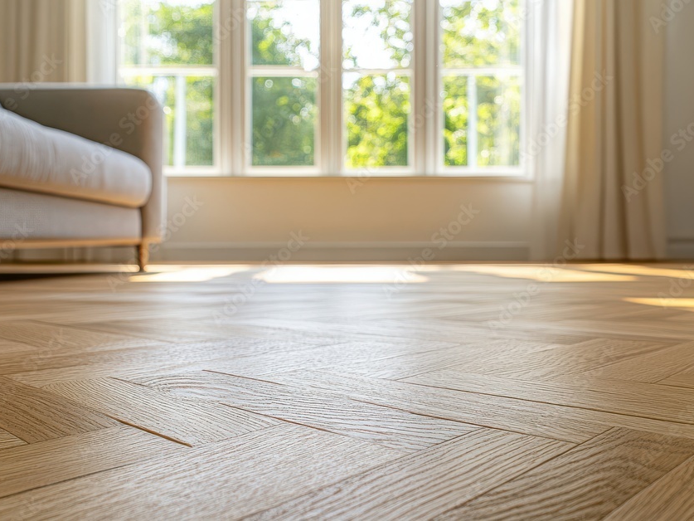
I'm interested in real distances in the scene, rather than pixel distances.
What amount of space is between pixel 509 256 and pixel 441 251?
33cm

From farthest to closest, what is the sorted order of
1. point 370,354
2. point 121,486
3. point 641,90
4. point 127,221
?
point 641,90 > point 127,221 > point 370,354 > point 121,486

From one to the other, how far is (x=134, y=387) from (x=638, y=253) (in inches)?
123

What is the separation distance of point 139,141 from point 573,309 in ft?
5.44

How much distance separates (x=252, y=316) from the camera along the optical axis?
3.33 feet

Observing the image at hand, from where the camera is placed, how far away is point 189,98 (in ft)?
11.5

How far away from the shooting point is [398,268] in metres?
2.66

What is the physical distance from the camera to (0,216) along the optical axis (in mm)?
1578

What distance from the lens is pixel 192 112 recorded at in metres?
3.52

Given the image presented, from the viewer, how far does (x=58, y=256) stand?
329 cm

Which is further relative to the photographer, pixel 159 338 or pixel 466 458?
pixel 159 338

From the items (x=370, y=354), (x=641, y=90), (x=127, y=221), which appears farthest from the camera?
(x=641, y=90)

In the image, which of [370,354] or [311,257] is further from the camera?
[311,257]

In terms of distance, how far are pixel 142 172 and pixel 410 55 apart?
1.72m

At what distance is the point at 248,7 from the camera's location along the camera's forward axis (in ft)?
11.4

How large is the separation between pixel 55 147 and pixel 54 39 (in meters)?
1.84

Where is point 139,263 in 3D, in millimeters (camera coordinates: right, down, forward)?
(-699, 10, 2394)

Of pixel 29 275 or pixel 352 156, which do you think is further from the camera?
pixel 352 156

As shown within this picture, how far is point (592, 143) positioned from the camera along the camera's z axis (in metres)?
3.29

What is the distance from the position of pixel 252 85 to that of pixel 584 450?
11.0 ft

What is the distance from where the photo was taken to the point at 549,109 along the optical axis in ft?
10.9

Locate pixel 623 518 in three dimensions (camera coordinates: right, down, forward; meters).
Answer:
(0.10, 0.10, 0.27)

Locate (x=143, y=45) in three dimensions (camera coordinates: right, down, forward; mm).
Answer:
(-1009, -1065, 3513)
